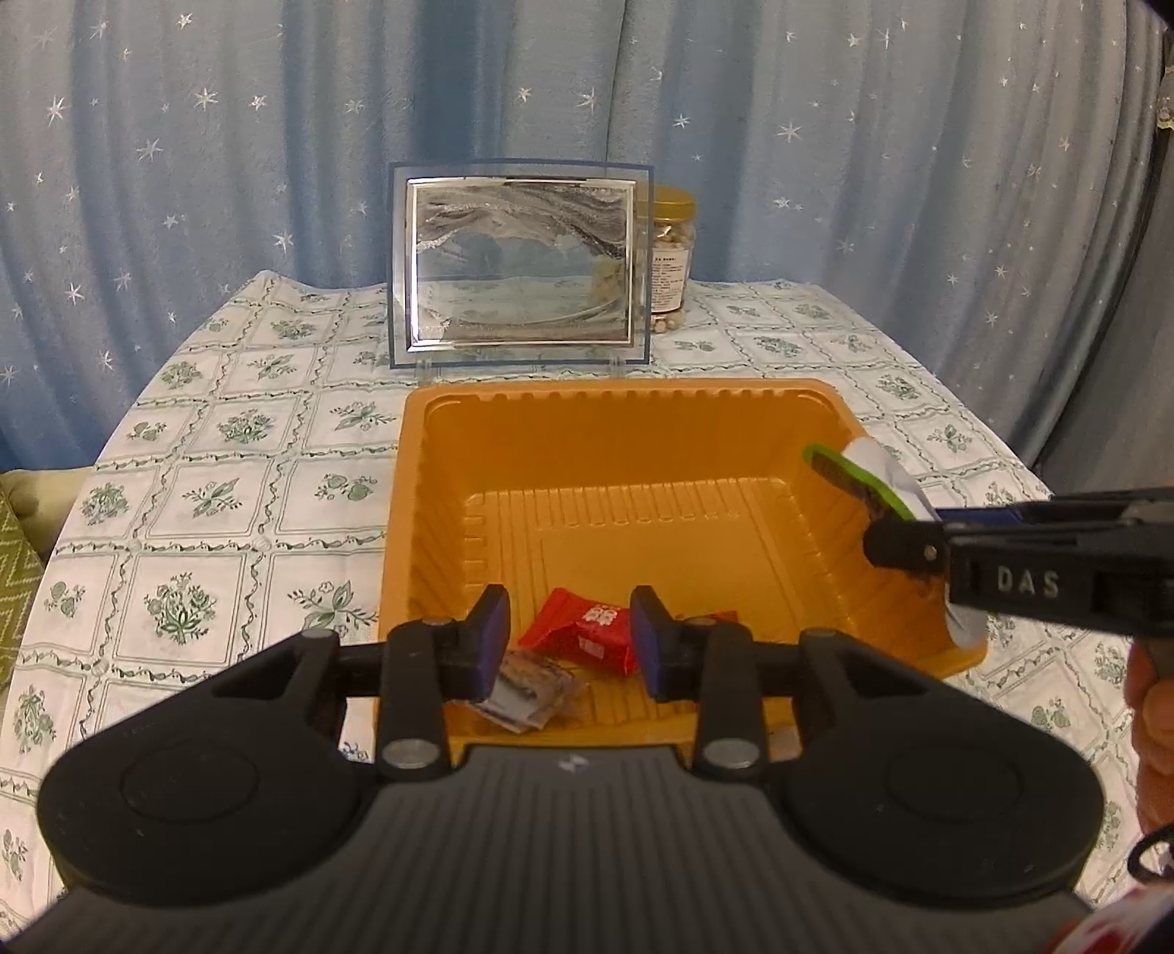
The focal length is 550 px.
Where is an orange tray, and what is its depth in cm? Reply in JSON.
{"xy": [593, 488], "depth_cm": 34.1}
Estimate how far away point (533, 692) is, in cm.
17.6
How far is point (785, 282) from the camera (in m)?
0.681
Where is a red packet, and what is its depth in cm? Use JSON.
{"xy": [580, 630], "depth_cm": 23.7}
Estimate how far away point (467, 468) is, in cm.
32.0
